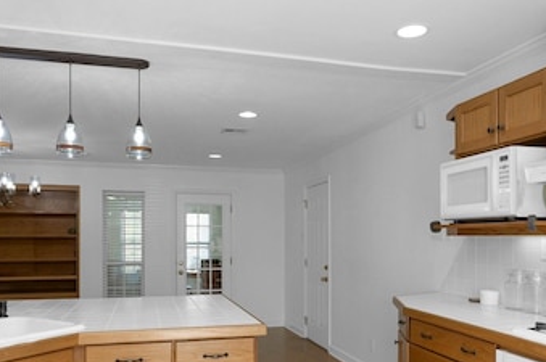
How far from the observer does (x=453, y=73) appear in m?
3.39

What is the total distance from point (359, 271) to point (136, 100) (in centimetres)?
261

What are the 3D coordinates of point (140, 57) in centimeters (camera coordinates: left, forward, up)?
(77, 317, 71)

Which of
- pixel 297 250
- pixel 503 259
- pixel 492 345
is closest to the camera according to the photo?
pixel 492 345

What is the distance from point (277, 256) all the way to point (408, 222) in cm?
381

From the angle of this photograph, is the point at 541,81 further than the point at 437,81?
No

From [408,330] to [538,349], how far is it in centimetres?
110

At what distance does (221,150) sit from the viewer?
6.19 meters

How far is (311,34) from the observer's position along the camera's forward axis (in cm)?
281

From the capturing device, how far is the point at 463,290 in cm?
341

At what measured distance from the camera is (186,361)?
7.57ft

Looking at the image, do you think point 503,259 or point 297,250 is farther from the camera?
point 297,250

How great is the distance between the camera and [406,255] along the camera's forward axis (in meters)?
4.16

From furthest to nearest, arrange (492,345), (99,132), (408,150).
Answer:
(99,132), (408,150), (492,345)

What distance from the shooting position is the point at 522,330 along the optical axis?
2.07 m

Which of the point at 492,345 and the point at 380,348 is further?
the point at 380,348

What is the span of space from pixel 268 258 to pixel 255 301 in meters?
0.68

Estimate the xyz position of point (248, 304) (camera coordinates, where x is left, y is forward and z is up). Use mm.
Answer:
(353, 7535, -1855)

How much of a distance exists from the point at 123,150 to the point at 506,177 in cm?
466

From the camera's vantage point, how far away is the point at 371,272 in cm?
480

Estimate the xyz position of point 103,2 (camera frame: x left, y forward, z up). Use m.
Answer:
(0.76, 2.48, 0.79)

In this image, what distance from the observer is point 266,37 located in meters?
2.86

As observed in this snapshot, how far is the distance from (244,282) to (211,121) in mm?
3417
